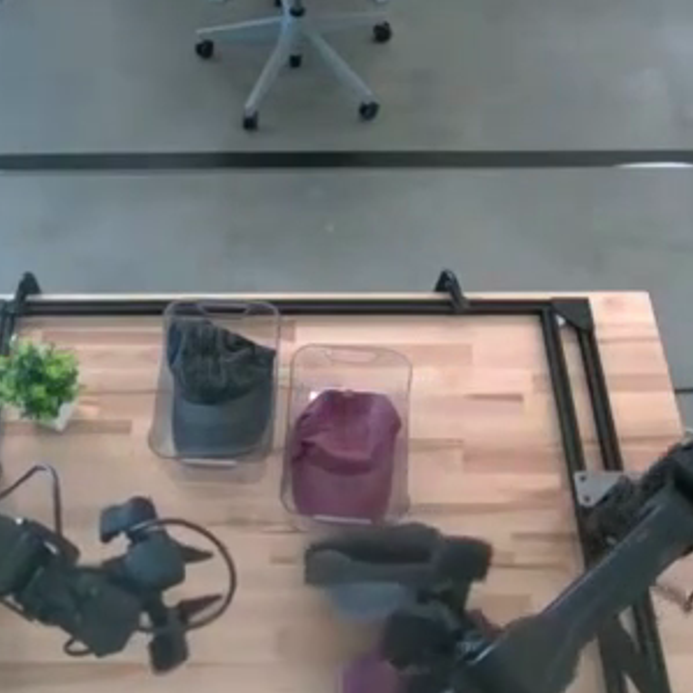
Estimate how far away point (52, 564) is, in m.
0.699
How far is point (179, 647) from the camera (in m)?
0.745
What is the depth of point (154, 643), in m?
0.762
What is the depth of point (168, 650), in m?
0.744
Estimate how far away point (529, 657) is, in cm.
59.5
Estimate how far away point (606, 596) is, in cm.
60.2
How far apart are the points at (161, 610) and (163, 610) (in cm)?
0.5
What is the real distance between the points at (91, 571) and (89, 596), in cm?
9.2
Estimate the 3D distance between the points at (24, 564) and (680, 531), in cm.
57.7
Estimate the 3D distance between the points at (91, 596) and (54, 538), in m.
0.081
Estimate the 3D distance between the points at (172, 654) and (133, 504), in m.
0.170
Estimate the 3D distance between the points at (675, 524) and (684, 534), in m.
0.010
